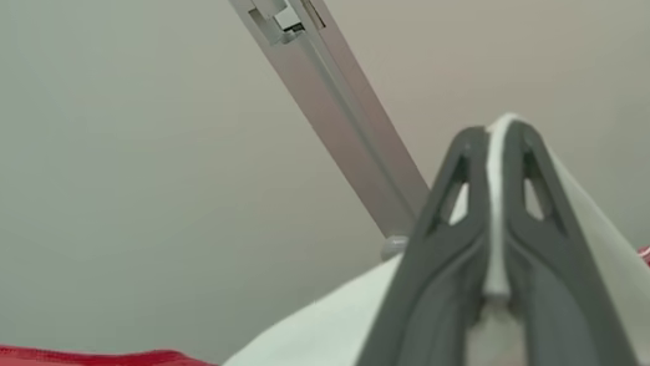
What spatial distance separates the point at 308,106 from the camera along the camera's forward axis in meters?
0.59

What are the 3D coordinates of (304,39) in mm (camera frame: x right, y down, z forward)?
(-18, -126, 549)

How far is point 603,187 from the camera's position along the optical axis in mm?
537

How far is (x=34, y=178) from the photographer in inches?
29.66

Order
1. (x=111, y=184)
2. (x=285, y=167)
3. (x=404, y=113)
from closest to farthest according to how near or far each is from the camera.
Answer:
1. (x=404, y=113)
2. (x=285, y=167)
3. (x=111, y=184)

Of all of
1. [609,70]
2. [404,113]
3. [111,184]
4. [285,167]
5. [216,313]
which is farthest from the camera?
[216,313]

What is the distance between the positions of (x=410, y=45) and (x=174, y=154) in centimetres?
28.0

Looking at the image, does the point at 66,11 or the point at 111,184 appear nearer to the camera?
the point at 66,11

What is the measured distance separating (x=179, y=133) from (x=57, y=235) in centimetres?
23.5

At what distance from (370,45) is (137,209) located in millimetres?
340

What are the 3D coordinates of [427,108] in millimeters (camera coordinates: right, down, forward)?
(92, -66, 551)

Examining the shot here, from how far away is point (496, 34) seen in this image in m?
0.49

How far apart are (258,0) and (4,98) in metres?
0.31

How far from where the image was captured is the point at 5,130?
0.72 m

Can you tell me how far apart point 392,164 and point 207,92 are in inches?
7.39

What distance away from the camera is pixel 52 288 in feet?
2.81

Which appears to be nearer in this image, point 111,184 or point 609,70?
point 609,70

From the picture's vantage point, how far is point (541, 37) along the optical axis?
0.47 meters

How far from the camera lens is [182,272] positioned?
30.33 inches

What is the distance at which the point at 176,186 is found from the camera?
0.70 m

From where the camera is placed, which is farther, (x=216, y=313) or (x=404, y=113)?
(x=216, y=313)

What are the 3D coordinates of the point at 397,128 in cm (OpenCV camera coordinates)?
(6.7, -4.9, 57.4)

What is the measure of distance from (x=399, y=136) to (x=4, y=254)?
0.53 meters
